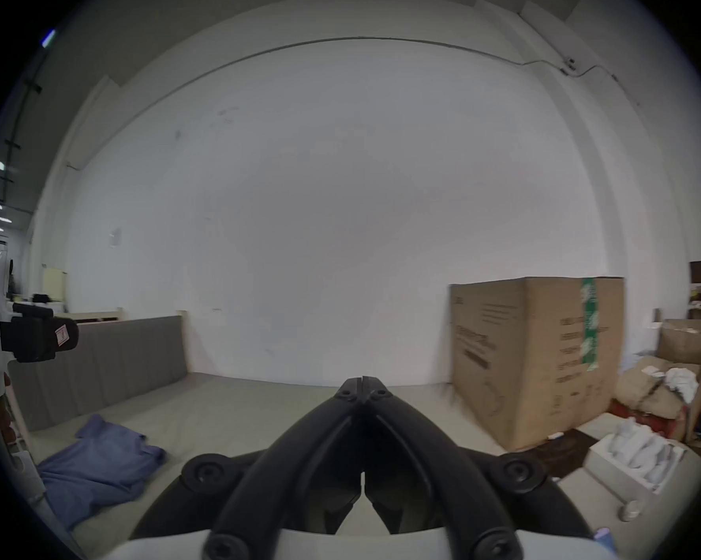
* **distance from camera to the surface at 418,293:** 1063 mm
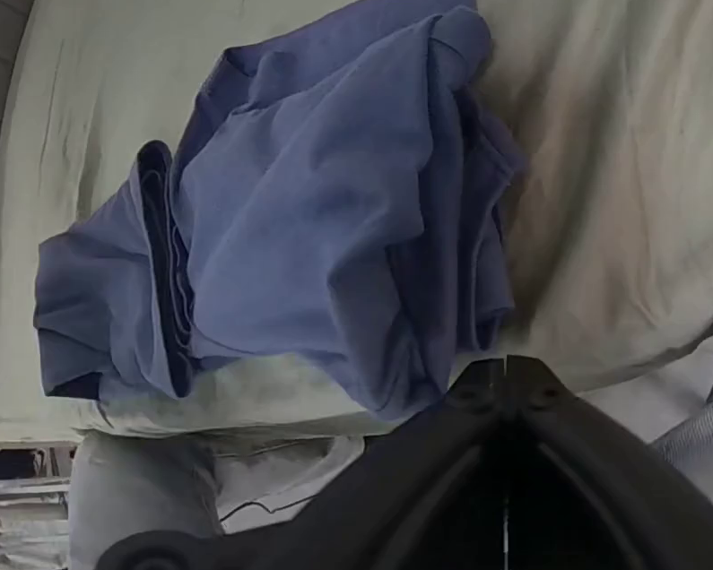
* **distance from camera to the surface at 153,21:** 391 mm
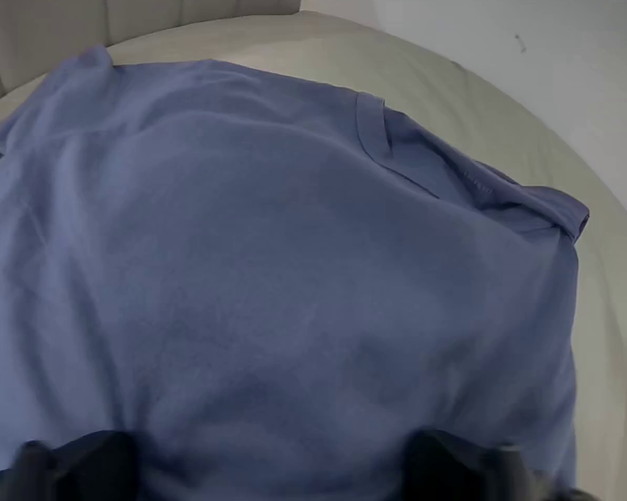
* **distance from camera to the surface at 98,80:** 229 mm
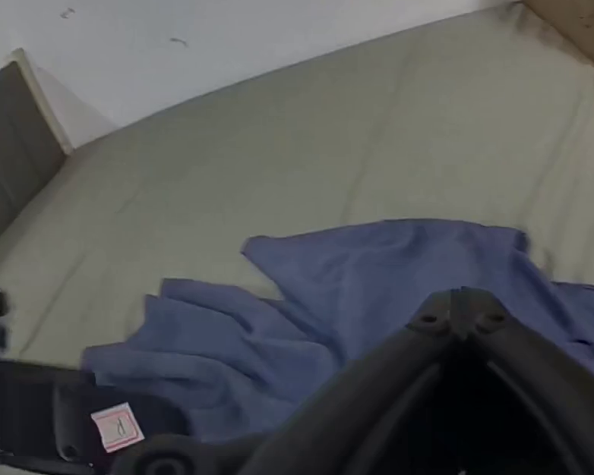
* **distance from camera to the surface at 456,212:** 442 mm
